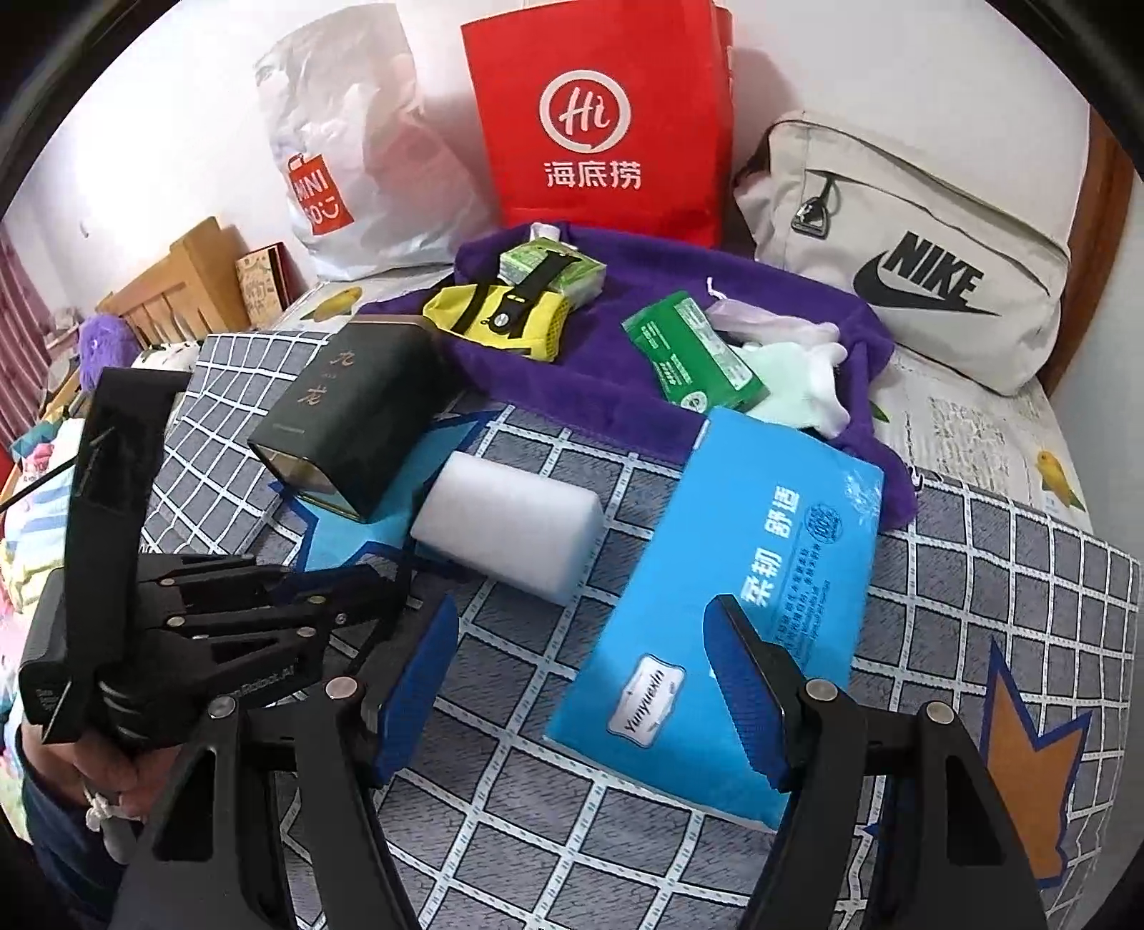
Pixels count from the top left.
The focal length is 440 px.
Prompt: To get the yellow pouch over to the blue tissue pack, would it have to move closer to the camera or farther from the camera? Format: JSON
Response: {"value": "closer"}

Prompt: For moving the blue tissue pack to the yellow pouch, state the direction in the image: up or down. Format: JSON
Response: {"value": "up"}

Prompt: What horizontal direction, left or right, takes the blue tissue pack to the white sponge block seen at column 522, row 528 in this picture? Format: JSON
Response: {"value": "left"}

Prompt: If the robot picked up the yellow pouch, would it need to carry it left or right to reach the blue tissue pack? Format: JSON
Response: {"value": "right"}

Prompt: Suppose the blue tissue pack doesn't move. Would the beige Nike backpack seen at column 840, row 204 have to travel farther from the camera or closer to the camera to reach it? Format: JSON
Response: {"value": "closer"}

